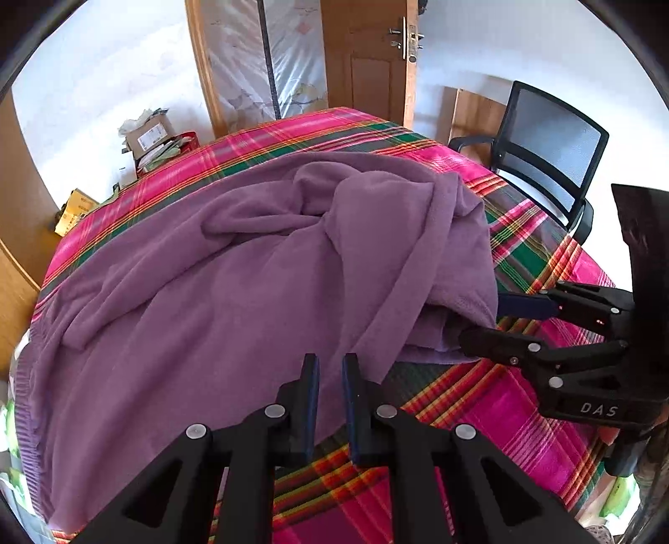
### Depth estimate for pixel x=372, y=121, please. Round it. Tell me briefly.
Along the camera's viewing axis, pixel x=372, y=121 is 17 inches out.

### the depth at pixel x=398, y=253? Round it. Use a full sentence.
The distance from the camera to pixel x=398, y=253 comes out to 5 inches.

### What margin of depth does pixel x=160, y=206 have over pixel x=539, y=299? Round it. Use a full sentence.
The offset in depth of pixel x=160, y=206 relative to pixel x=539, y=299 is 6 inches.

